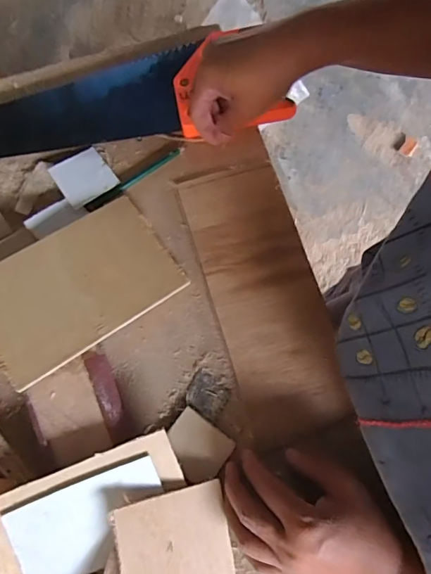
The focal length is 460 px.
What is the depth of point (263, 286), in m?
0.445
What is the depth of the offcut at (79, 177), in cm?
48.5
